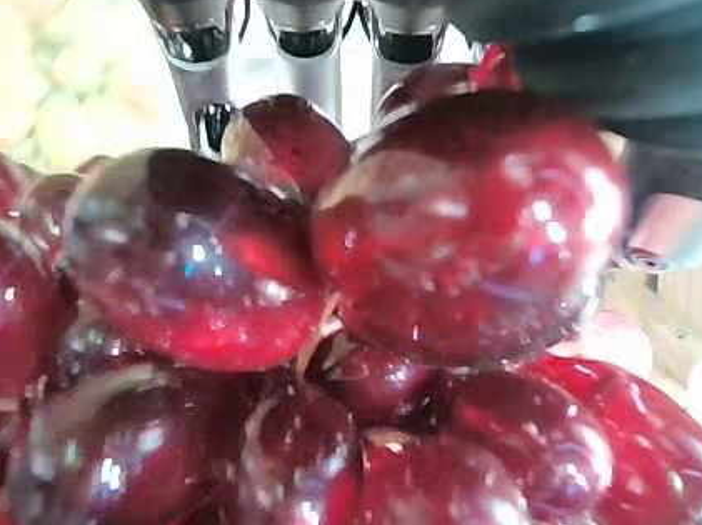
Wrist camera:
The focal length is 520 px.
- est. distance the spot at (432,42) to the spot at (119,285) (metres): 0.094
- the spot at (674,420) observed depth (metres): 0.076
- the spot at (104,265) camera depth (metres): 0.060
- further back: the spot at (664,169) or the spot at (432,42): spot at (432,42)
- lens-to-spot at (441,495) distance (metres): 0.063
- distance from camera to the spot at (119,285) (metres): 0.061
- distance from camera to the spot at (74,274) (metres): 0.064
